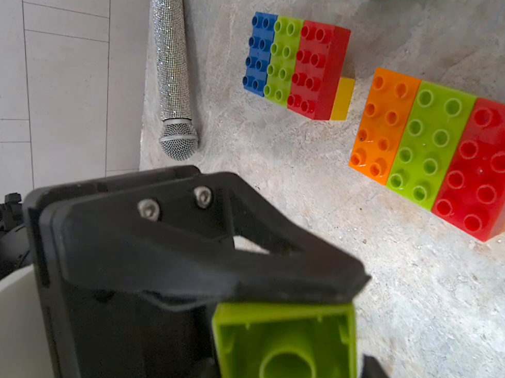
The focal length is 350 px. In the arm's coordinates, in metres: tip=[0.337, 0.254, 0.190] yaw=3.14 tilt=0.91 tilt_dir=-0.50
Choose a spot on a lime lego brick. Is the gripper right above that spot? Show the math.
Lime lego brick: at (285, 346)
Where the gripper would land: (284, 372)
Error right in the image ≈ 0.007 m
Error up in the image ≈ 0.012 m
Image right, in the arm's axes = (cos(yaw), sin(yaw)) = (cos(3.14), sin(3.14)) = (-1.000, 0.002)
Image up, in the arm's axes = (-sin(yaw), cos(yaw)) = (-0.002, -1.000)
Move = error right * image right + error up * image up = 0.007 * (-1.000, 0.002) + 0.012 * (-0.002, -1.000) = (-0.007, -0.012) m
New position = tip + move = (0.337, 0.254) + (-0.007, -0.012) = (0.330, 0.242) m
Length of the move = sqrt((-0.007)^2 + (-0.012)^2) = 0.014 m
Lined up (within 0.02 m)? 0.014 < 0.02, so yes
